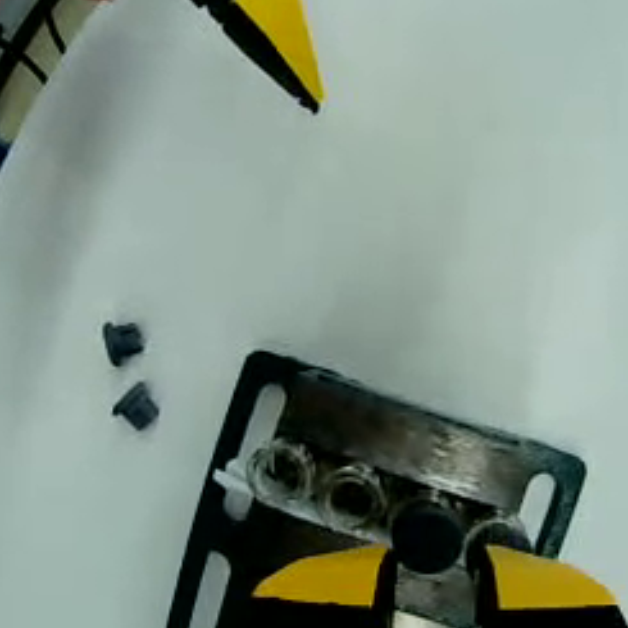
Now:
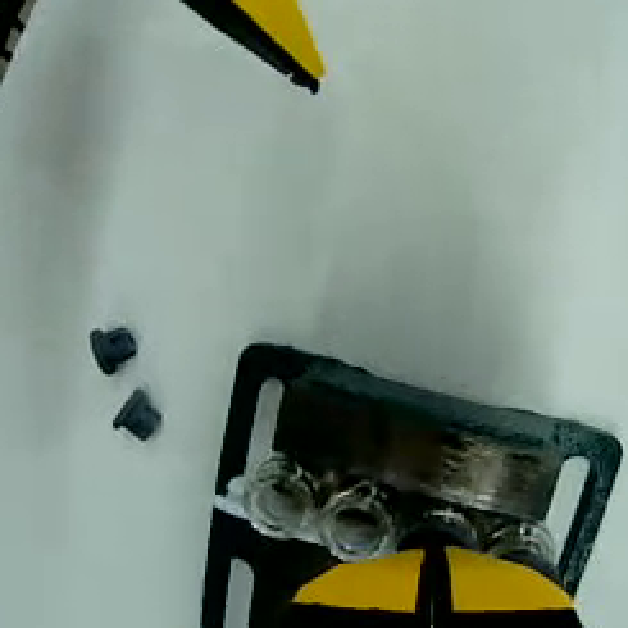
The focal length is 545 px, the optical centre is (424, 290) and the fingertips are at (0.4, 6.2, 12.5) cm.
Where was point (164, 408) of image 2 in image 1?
[163, 402]
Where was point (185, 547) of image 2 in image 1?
[164, 535]
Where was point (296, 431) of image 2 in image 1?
[297, 415]
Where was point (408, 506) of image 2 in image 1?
[397, 489]
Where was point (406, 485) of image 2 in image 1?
[395, 469]
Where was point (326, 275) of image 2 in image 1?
[322, 290]
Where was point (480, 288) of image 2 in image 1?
[464, 310]
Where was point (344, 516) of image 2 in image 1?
[340, 491]
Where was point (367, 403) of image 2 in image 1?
[364, 395]
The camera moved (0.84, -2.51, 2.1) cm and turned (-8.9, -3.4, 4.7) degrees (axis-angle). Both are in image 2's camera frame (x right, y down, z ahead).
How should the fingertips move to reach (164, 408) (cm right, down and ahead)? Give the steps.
Match in image 1: (163, 402)
Lens distortion: noticeable, but triangulation still works here
Corrected for the turn = (163, 402) rotated by (8.9, 3.4, -4.7) degrees = (213, 333)
Disparity in y = 333 - 408 = -75 px
Pixels from centre = 333 - 290 = 43 px
Depth = (focal length * move down - pixels from centre * move ahead) / disparity = (545 * (-2.51) - 43 * 2.1) / (-75) = (-1367.95 - 90.3) / (-75) = -1458.25 / (-75) = 19.4 cm
Right of the camera: about -10.2 cm
Down from the camera: about 4.7 cm
From the fingertips = (right, down, depth) - fingertips = (-10.2, 4.7, 19.4) - (0.4, 6.2, 12.5) = (-10.6, -1.5, 6.9) cm
Between the fingers? no
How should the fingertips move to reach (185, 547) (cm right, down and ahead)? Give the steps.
Match in image 1: (164, 535)
Lens distortion: noticeable, but triangulation still works here
Corrected for the turn = (164, 535) rotated by (8.9, 3.4, -4.7) degrees = (232, 452)
Disparity in y = 452 - 547 = -95 px
Pixels from centre = 452 - 290 = 162 px
Depth = (focal length * move down - pixels from centre * move ahead) / disparity = (545 * (-2.51) - 162 * 2.1) / (-95) = (-1367.95 - 340.2) / (-95) = -1708.15 / (-95) = 18.0 cm
Right of the camera: about -9.2 cm
Down from the camera: about 10.0 cm
From the fingertips = (right, down, depth) - fingertips = (-9.2, 10.0, 18.0) - (0.4, 6.2, 12.5) = (-9.6, 3.8, 5.5) cm
Between the fingers? no
